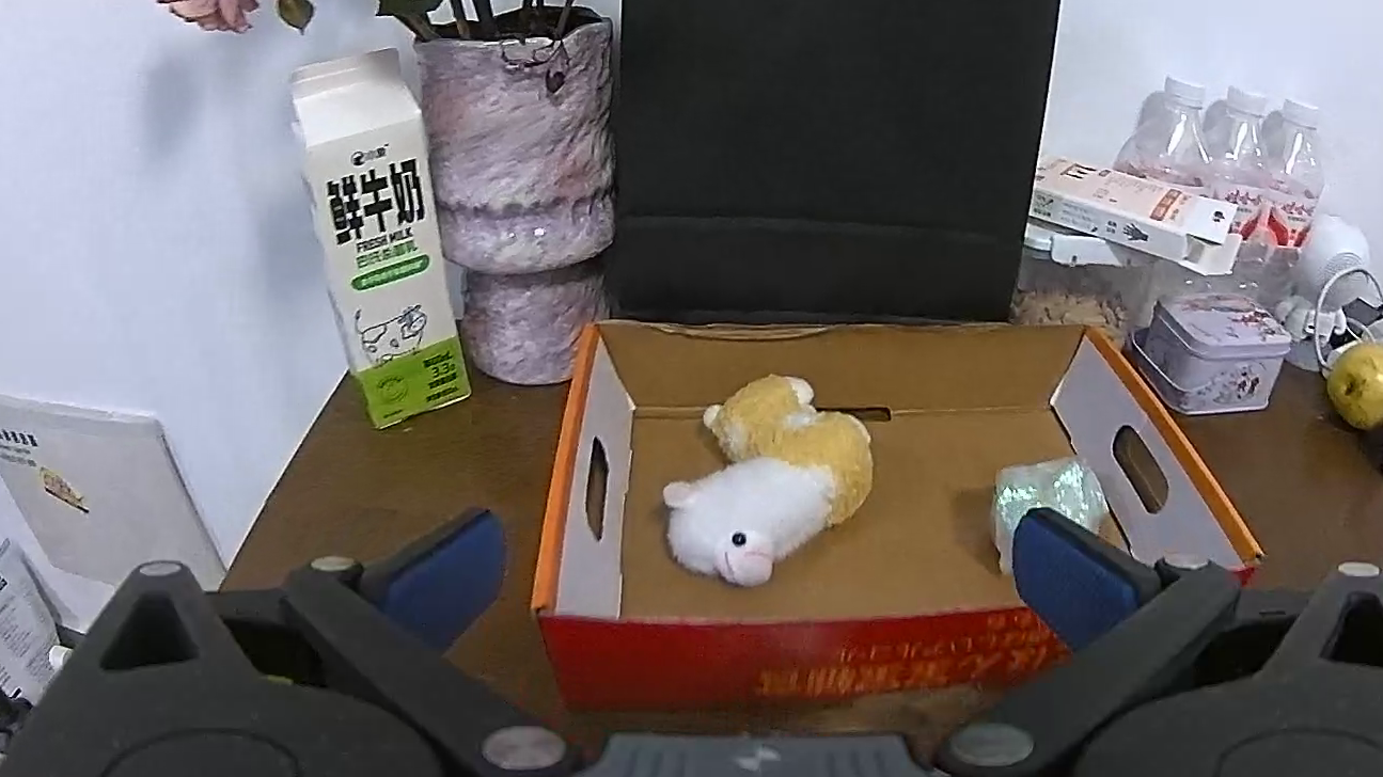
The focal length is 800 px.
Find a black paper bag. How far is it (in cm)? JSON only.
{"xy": [831, 72], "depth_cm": 44.1}
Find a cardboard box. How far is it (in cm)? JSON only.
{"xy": [1027, 395], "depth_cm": 52.7}
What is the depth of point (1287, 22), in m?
0.518
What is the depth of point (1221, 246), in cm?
47.2
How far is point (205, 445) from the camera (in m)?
0.711
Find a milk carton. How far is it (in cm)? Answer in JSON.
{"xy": [357, 115], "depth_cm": 40.6}
